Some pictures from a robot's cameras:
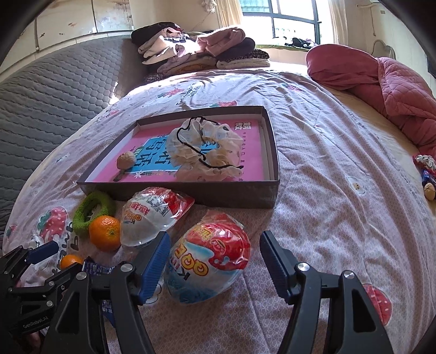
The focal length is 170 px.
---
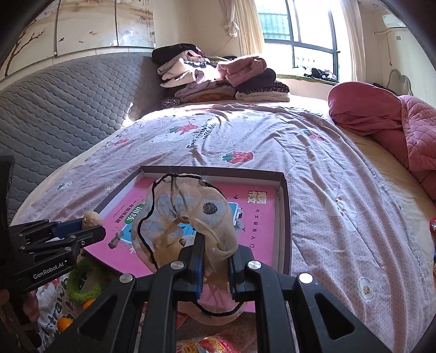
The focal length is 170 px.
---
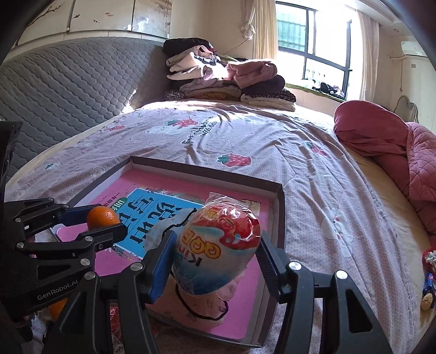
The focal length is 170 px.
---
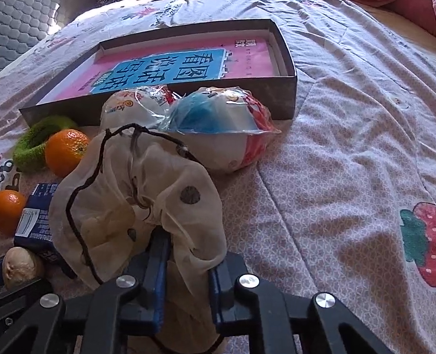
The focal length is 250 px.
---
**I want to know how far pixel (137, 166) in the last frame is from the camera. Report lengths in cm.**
Pixel (137, 166) in the last frame sits 10.8 centimetres from the camera.

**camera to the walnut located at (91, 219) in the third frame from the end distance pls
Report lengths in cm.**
From the lens, the walnut located at (91, 219) in the third frame from the end is about 15.5 centimetres away.

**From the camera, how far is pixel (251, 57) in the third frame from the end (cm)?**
The range from the camera to pixel (251, 57) in the third frame from the end is 85.2 centimetres.

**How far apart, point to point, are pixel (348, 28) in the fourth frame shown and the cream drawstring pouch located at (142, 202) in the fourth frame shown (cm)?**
As the crow flies, pixel (348, 28) in the fourth frame shown to the cream drawstring pouch located at (142, 202) in the fourth frame shown is 47.7 centimetres.

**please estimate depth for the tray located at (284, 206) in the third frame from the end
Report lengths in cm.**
From where the picture was taken, the tray located at (284, 206) in the third frame from the end is about 22.0 centimetres away.

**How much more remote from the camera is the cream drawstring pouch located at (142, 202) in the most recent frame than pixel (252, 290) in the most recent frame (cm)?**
Along the optical axis, the cream drawstring pouch located at (142, 202) in the most recent frame is offset behind pixel (252, 290) in the most recent frame by 3.2 centimetres.

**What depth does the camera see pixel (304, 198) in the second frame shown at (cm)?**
The distance from the camera to pixel (304, 198) in the second frame shown is 25.2 centimetres.

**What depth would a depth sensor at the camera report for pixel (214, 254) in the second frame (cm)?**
The camera sees pixel (214, 254) in the second frame at a depth of 8.9 centimetres.

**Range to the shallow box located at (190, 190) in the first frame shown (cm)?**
The camera is separated from the shallow box located at (190, 190) in the first frame shown by 16.6 centimetres.

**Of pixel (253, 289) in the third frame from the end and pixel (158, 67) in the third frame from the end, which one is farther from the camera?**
Of pixel (158, 67) in the third frame from the end and pixel (253, 289) in the third frame from the end, the one farther from the camera is pixel (158, 67) in the third frame from the end.

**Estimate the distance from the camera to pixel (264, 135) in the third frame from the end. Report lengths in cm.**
The distance between the camera and pixel (264, 135) in the third frame from the end comes out to 46.3 centimetres.

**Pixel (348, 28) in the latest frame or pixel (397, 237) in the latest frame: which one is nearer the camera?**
Measured from the camera, the closer of pixel (348, 28) in the latest frame and pixel (397, 237) in the latest frame is pixel (397, 237) in the latest frame.

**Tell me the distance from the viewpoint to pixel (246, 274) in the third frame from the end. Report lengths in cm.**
The estimated depth of pixel (246, 274) in the third frame from the end from the camera is 7.4 centimetres.

